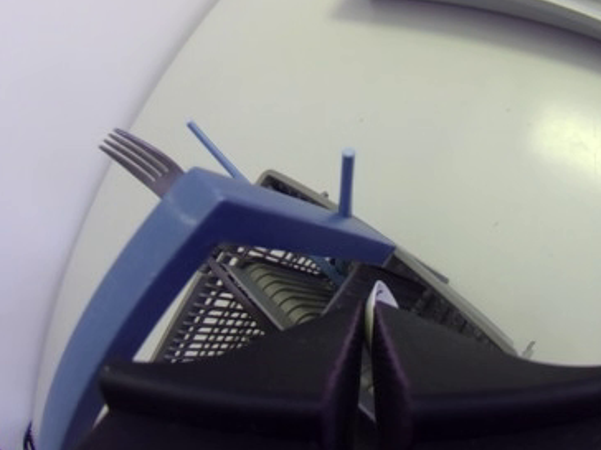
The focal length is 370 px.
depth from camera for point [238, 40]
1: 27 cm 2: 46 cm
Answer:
2
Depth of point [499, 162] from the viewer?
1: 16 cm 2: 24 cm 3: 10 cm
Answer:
2
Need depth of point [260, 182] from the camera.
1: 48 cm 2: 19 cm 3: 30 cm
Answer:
2
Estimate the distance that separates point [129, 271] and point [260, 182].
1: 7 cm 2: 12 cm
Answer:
2
